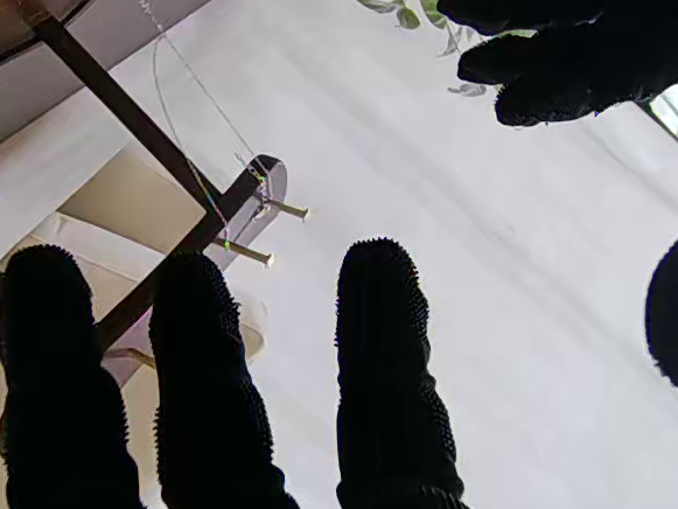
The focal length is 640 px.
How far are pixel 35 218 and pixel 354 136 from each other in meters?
0.412

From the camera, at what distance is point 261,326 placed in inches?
23.70

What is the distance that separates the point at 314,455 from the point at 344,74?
48.5 cm

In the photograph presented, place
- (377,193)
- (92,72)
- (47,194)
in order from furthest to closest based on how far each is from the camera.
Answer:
(377,193)
(47,194)
(92,72)

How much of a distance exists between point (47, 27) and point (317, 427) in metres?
0.412

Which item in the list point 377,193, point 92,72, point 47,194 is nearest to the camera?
point 92,72

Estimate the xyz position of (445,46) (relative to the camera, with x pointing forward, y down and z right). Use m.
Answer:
(0.991, -0.309, 0.149)

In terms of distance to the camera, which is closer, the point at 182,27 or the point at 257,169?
the point at 257,169

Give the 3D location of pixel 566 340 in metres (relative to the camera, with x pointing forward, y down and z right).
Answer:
(0.857, 0.105, 0.269)

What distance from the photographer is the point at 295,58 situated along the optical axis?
0.795 m

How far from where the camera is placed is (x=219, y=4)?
0.763 meters

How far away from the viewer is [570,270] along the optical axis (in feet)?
3.041

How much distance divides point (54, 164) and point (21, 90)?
102 millimetres

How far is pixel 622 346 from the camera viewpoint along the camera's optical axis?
91.7 centimetres

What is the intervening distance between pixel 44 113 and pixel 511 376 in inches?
22.62

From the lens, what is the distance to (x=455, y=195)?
2.800 ft

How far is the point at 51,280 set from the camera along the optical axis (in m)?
0.103

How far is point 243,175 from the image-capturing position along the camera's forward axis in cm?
40.1

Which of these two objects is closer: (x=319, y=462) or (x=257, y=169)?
(x=257, y=169)

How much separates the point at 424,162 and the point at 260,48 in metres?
0.252

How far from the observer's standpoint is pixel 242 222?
0.391 m

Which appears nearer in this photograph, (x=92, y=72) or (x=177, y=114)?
(x=92, y=72)

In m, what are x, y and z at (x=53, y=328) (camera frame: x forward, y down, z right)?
(0.098, 0.012, -0.047)
